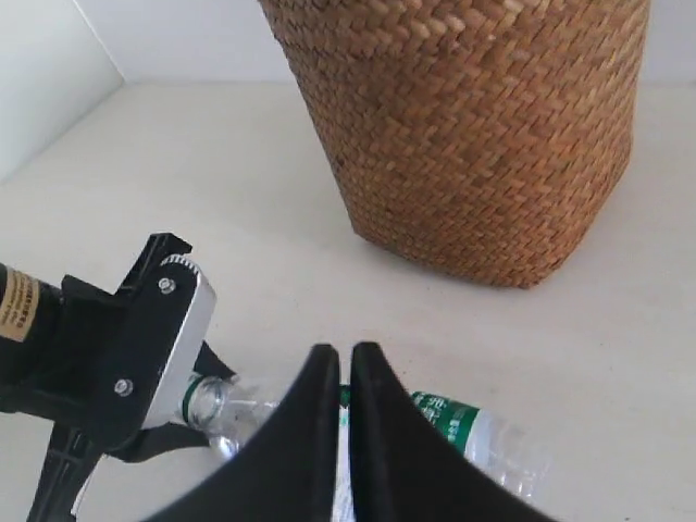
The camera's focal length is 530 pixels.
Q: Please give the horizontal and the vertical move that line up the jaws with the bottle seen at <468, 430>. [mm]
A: 59 mm right; 101 mm down
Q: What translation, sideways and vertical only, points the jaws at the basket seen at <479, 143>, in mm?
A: 71 mm right; 22 mm up
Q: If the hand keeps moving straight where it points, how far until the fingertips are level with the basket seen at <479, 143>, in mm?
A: 173 mm
